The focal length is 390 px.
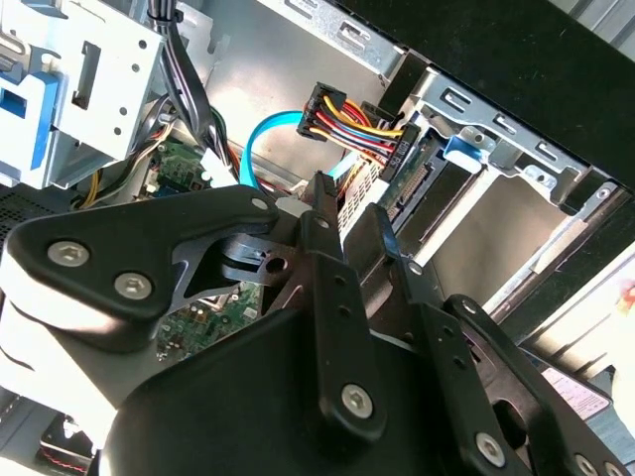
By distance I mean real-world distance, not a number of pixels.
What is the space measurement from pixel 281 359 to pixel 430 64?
0.127 metres

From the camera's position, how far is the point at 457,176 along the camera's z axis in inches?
7.27

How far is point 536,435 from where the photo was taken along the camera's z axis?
86 mm

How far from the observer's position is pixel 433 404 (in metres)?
0.075

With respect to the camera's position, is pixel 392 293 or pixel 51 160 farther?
pixel 51 160

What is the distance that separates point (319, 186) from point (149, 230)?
0.074 meters

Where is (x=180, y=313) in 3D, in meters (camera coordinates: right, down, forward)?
(-0.145, 0.083, 0.416)

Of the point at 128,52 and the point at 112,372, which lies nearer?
the point at 112,372

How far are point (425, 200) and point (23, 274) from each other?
6.50 inches

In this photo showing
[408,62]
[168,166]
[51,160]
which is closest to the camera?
[408,62]

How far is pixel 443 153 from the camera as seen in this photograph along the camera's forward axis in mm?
180

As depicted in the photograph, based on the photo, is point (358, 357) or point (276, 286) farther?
point (276, 286)

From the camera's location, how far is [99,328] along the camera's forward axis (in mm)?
64

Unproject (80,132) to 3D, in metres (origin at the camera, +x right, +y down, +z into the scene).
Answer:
(-0.107, -0.047, 0.176)

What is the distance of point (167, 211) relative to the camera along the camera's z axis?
0.090 m

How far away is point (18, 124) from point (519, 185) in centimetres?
27.8

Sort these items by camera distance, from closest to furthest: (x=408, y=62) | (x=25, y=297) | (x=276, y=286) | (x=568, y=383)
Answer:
(x=25, y=297)
(x=276, y=286)
(x=408, y=62)
(x=568, y=383)

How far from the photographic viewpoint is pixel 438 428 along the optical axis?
71mm

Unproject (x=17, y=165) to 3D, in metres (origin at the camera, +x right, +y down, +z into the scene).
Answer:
(-0.136, -0.032, 0.177)

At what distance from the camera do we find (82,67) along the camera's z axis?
16.3 centimetres

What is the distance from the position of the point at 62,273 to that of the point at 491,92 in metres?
0.148

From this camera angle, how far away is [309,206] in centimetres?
13.6

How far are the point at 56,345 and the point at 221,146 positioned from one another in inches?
8.56
